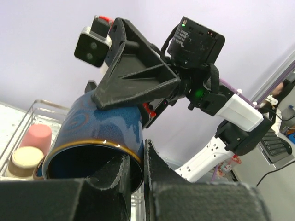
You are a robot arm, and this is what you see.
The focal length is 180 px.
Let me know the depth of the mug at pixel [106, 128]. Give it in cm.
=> 10.8 centimetres
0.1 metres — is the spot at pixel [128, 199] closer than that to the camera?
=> yes
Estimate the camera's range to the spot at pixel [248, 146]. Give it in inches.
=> 18.1 inches
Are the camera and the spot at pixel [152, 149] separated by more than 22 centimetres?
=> no
